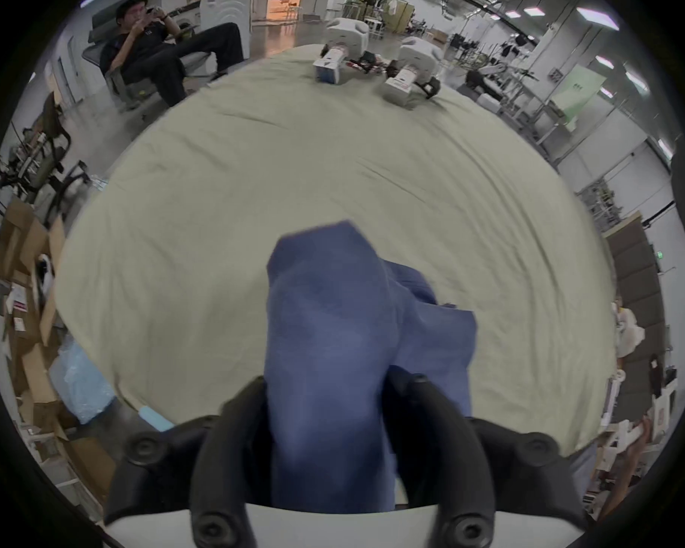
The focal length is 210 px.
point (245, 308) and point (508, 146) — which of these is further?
point (508, 146)

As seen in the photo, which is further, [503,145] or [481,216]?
[503,145]

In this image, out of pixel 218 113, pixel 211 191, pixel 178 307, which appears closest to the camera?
pixel 178 307

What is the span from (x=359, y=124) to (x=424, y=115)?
0.21m

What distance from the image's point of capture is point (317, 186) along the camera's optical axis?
23.3 centimetres

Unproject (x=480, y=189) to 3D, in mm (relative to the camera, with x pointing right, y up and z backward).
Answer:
(257, 159, -322)

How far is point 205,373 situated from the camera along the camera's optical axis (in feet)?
0.49

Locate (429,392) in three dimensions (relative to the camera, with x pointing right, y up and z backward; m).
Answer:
(0.034, -0.047, -0.071)

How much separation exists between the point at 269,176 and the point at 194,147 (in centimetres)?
13.7

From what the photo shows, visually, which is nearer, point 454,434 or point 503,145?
point 454,434

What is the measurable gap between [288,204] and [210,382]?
19.2 cm

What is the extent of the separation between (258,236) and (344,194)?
0.11 metres

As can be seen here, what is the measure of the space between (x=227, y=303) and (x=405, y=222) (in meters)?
0.21

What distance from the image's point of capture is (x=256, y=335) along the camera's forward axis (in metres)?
0.17

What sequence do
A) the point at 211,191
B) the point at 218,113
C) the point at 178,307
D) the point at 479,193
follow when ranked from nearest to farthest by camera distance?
the point at 178,307 → the point at 211,191 → the point at 218,113 → the point at 479,193

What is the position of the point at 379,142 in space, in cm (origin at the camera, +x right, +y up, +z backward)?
(5.8, 20.6, -29.0)

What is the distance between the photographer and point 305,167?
9.40 inches

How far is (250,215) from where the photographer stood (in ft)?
0.66

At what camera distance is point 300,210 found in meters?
0.22

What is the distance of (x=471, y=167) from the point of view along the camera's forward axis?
1.116 feet

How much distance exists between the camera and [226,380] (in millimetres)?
152

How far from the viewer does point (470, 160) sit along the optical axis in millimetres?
349

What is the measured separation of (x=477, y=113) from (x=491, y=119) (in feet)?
0.37
